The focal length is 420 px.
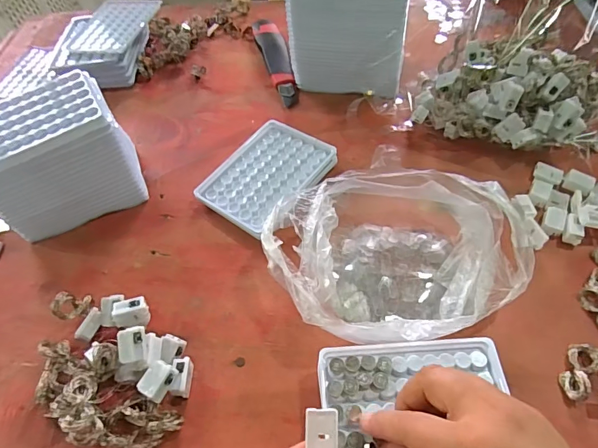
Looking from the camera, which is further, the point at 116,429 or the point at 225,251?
the point at 225,251

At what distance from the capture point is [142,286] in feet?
1.306

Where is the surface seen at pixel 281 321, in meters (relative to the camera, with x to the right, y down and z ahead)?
(-0.015, 0.086, 0.372)

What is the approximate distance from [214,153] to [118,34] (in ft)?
0.774

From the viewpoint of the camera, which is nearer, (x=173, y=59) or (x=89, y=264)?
(x=89, y=264)

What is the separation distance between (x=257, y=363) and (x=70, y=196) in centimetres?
24.6

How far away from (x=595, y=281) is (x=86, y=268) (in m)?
0.468

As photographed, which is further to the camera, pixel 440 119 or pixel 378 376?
pixel 440 119

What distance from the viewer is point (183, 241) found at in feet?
1.402

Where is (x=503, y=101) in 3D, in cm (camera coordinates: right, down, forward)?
(20.9, -12.5, 43.5)

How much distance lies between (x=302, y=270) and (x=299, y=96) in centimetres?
27.8

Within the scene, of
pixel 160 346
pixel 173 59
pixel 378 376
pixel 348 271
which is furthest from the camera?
pixel 173 59

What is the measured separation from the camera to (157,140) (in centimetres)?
51.4

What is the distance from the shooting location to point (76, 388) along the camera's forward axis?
31.8 cm

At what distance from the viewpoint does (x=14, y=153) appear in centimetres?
37.3

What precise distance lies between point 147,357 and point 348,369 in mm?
154

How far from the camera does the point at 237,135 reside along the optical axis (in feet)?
1.662

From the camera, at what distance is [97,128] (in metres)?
0.388

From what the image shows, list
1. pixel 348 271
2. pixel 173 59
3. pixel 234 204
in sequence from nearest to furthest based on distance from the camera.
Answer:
pixel 348 271
pixel 234 204
pixel 173 59

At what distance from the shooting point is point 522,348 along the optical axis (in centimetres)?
34.5

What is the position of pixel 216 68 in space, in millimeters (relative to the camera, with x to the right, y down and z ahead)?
(-114, -213, 584)

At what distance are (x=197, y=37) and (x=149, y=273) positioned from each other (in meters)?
0.388

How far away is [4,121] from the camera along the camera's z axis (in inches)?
15.64
